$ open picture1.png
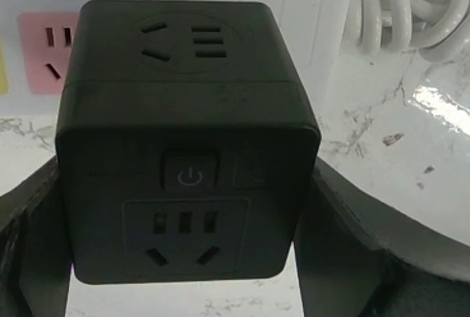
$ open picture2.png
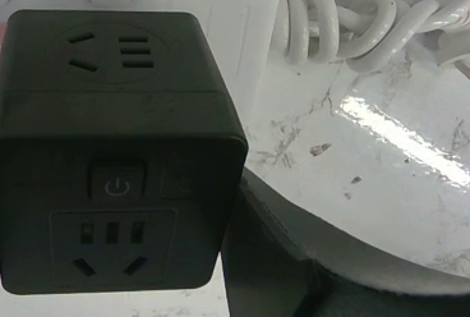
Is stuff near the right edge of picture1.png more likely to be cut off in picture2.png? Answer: no
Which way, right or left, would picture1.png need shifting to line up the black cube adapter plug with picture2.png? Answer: left
